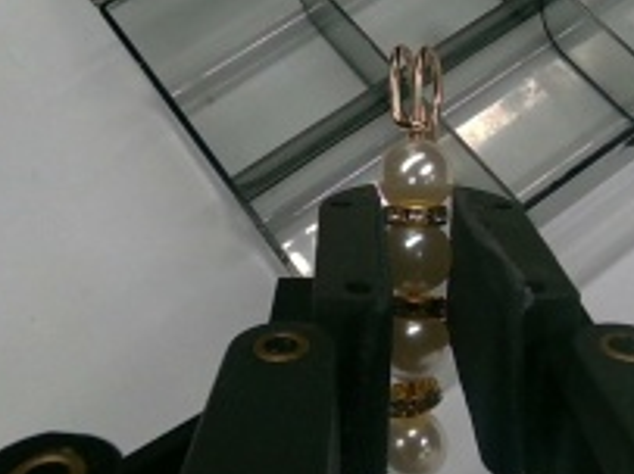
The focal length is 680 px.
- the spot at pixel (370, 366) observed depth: 8.2 cm
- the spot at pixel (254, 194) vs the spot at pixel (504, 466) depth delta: 13.0 cm
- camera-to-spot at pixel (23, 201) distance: 23.1 cm
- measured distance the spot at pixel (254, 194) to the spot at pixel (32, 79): 9.9 cm
